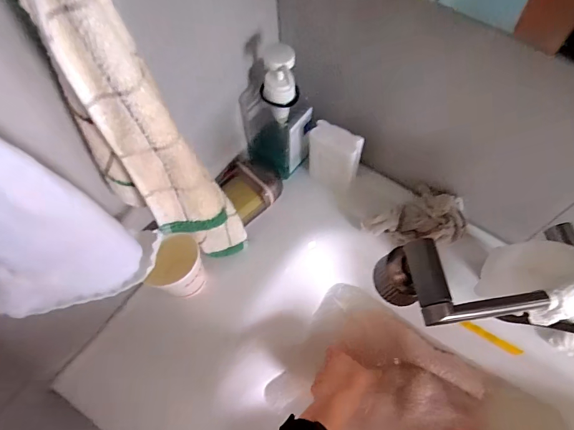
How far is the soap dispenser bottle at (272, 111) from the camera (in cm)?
49.9
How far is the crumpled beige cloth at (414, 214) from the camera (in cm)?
53.9
